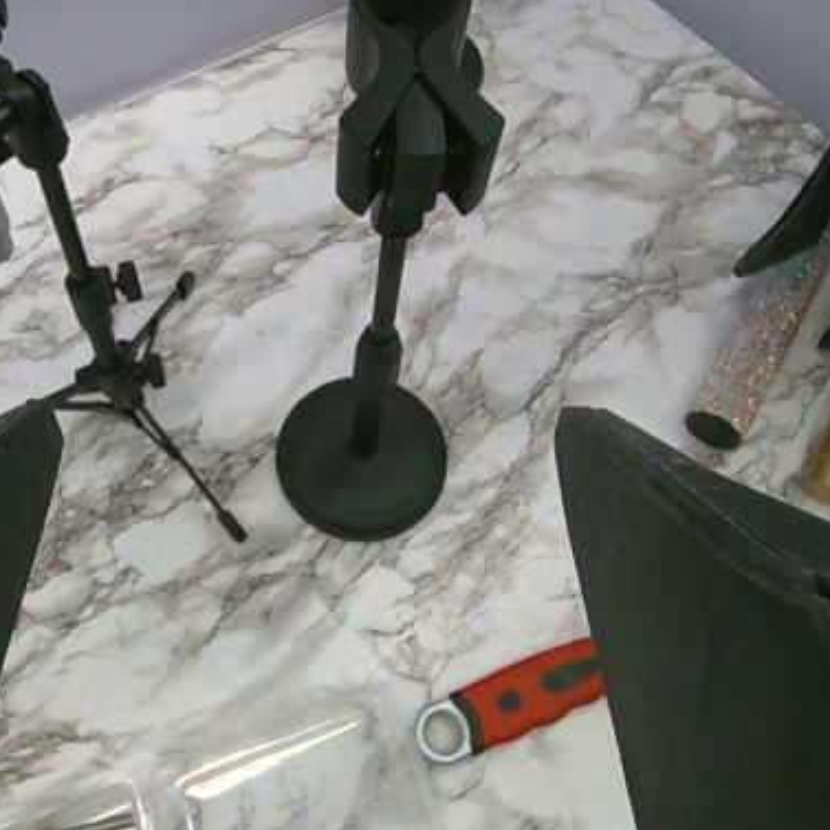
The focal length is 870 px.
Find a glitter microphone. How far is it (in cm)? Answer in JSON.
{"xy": [776, 300], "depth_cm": 61.3}
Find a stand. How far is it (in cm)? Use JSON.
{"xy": [359, 456], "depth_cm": 54.1}
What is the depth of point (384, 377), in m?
0.453
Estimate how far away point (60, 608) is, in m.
0.499
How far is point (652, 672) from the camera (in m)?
0.106
